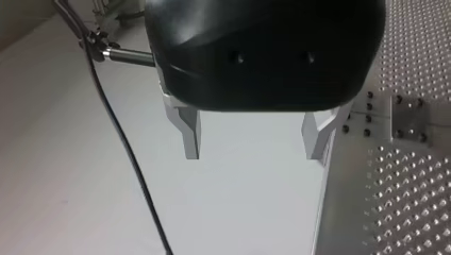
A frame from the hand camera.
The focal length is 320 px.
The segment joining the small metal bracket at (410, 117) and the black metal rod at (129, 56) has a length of 0.566 m.
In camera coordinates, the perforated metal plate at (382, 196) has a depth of 0.395 m.
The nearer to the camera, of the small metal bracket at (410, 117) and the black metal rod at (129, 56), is the small metal bracket.
